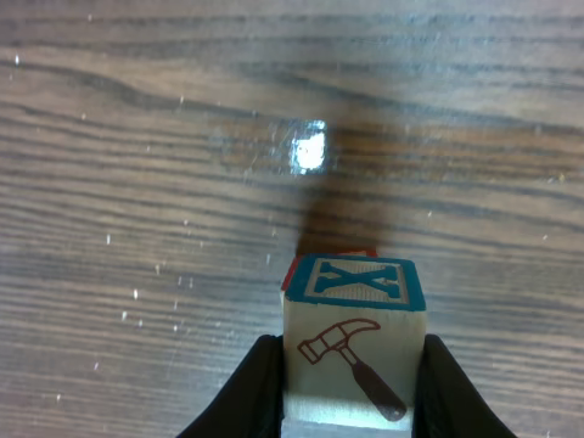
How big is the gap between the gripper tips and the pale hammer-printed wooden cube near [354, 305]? 0.8 inches.
